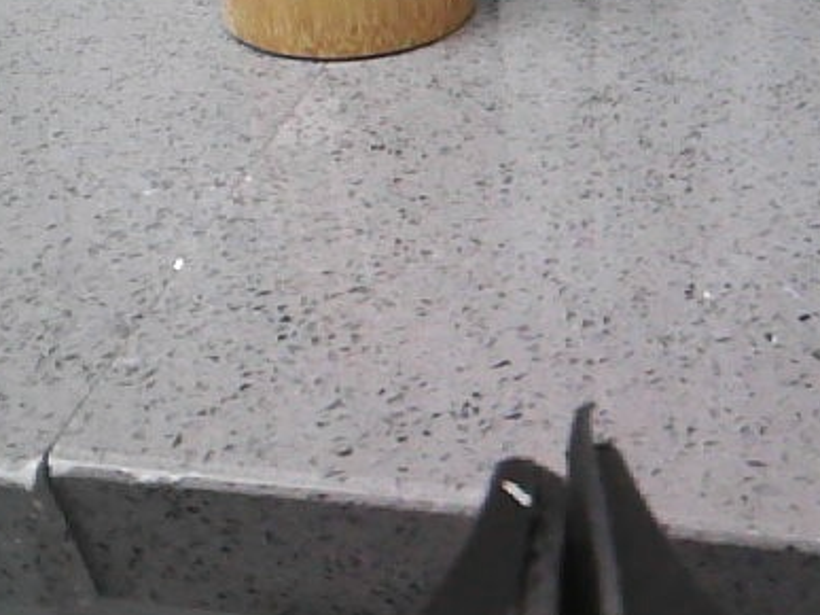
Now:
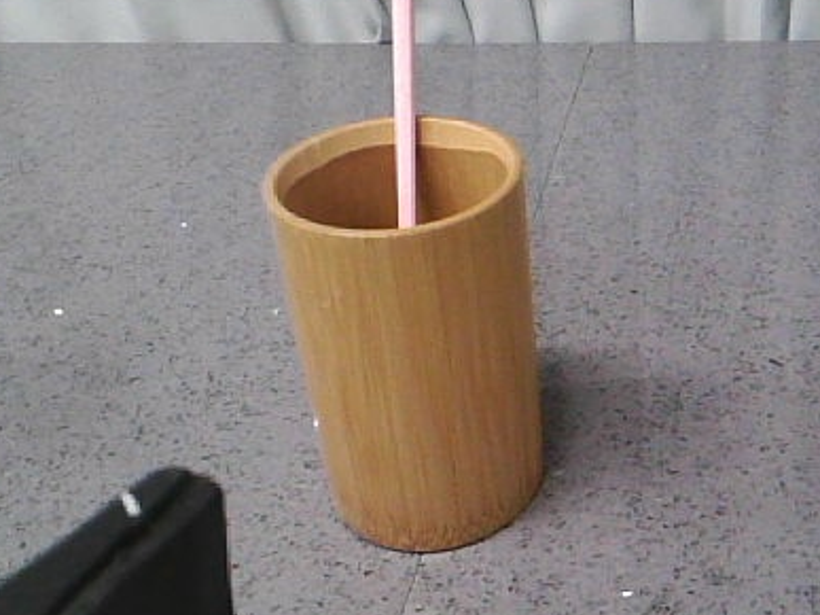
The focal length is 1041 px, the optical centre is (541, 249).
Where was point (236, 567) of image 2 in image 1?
[106, 69]
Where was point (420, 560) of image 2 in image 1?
[324, 67]
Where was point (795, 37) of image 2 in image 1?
out of view
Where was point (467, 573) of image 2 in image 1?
[378, 76]
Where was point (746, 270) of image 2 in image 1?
out of view
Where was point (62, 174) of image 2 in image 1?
out of view
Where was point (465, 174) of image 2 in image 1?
out of view
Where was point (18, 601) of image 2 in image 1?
on the gripper
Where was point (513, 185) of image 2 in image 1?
out of view
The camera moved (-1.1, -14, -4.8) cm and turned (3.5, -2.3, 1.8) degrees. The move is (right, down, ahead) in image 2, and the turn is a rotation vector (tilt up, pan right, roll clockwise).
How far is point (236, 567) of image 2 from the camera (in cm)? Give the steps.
Match in image 1: (106, 69)
Lens distortion: small
With the camera's turn undone = (106, 69) rotated by (-3.5, 2.3, -1.8) degrees = (153, 149)
Shift in y = 149 - 567 = -418 px
Pixels from centre = 149 - 249 = -100 px
Depth = (focal length * move down - pixels from centre * move ahead) / shift = (1041 * (-14) - (-100) * (-4.8)) / (-418) = (-14574 - 480) / (-418) = -15054 / (-418) = 36.0 cm
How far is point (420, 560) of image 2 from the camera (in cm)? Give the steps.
Match in image 1: (324, 67)
Lens distortion: small
With the camera's turn undone = (324, 67) rotated by (-3.5, 2.3, -1.8) degrees = (364, 139)
Shift in y = 139 - 560 = -421 px
Pixels from centre = 139 - 249 = -110 px
Depth = (focal length * move down - pixels from centre * move ahead) / shift = (1041 * (-14) - (-110) * (-4.8)) / (-421) = (-14574 - 528) / (-421) = -15102 / (-421) = 35.9 cm
